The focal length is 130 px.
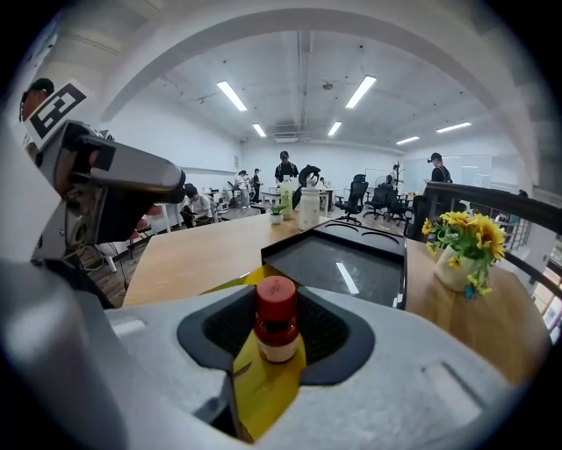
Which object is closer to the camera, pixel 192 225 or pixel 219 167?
pixel 192 225

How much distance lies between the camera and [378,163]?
15.228ft

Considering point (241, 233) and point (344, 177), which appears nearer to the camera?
point (241, 233)

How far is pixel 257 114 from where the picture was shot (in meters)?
3.717

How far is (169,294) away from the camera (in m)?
0.189

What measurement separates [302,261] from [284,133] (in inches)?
228.71

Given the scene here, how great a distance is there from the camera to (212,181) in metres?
4.168

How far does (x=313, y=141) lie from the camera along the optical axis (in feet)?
16.304

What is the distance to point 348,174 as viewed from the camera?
5.012 meters

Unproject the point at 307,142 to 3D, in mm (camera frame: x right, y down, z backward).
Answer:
(1158, -3404, -5028)

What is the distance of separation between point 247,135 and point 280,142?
1513 millimetres

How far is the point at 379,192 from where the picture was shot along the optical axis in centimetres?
325.2

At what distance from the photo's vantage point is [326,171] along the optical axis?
515.3cm

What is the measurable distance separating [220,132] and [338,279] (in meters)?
5.688

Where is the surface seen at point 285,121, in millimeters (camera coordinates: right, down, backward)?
(213, -3884, -4332)

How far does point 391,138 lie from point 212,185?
23.594 ft

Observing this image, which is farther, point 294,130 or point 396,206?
point 294,130

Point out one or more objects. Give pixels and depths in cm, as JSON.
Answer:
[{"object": "bottle", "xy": [277, 321], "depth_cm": 8.6}]
